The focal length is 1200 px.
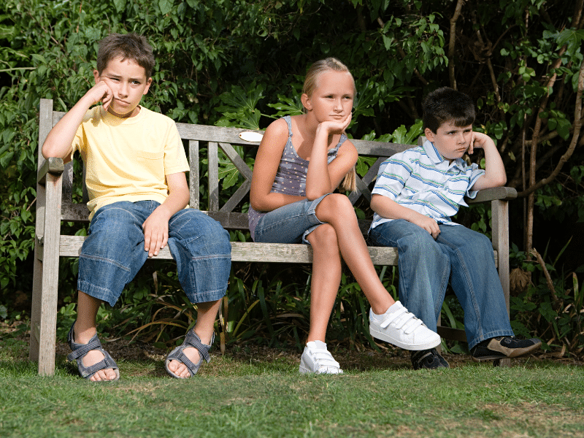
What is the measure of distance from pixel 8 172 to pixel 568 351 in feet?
11.1

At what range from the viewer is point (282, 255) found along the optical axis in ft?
15.6

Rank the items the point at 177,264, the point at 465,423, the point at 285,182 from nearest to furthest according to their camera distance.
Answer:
the point at 465,423 < the point at 177,264 < the point at 285,182

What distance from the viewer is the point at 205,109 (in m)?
7.60

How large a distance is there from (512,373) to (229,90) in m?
3.99

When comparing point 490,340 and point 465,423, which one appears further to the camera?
point 490,340

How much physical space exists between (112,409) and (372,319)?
67.2 inches

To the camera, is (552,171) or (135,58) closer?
(135,58)

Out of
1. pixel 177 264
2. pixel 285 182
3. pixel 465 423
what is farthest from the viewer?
pixel 285 182

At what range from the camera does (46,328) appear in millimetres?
4246

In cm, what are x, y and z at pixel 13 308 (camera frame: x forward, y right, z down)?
(798, -185, 59)

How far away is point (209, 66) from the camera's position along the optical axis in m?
7.75

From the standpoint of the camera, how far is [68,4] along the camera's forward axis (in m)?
7.15

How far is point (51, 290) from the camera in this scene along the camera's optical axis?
4.27 m

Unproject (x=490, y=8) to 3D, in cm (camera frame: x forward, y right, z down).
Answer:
(698, 116, -123)

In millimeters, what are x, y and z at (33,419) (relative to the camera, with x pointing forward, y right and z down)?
(2885, -622, 482)

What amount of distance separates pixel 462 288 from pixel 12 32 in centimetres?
346

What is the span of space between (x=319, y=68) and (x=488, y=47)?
236cm

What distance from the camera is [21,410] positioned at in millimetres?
3043

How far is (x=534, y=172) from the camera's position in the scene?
24.8ft

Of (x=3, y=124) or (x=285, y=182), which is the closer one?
(x=285, y=182)

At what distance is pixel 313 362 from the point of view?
14.2 feet

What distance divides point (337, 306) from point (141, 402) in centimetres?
368
